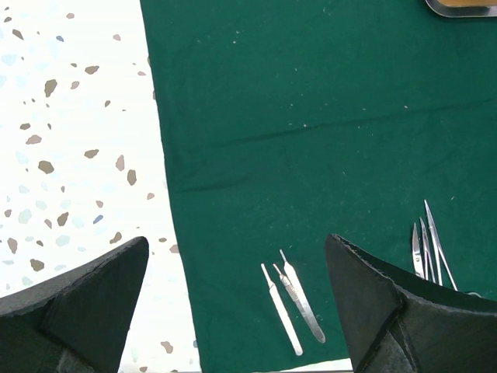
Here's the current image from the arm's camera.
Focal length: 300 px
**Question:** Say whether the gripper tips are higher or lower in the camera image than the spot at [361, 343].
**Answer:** higher

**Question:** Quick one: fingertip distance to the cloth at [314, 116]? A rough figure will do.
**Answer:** 27 centimeters

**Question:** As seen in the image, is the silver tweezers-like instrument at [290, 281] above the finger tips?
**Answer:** no

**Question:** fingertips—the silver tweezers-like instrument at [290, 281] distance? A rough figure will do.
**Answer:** 26 centimeters

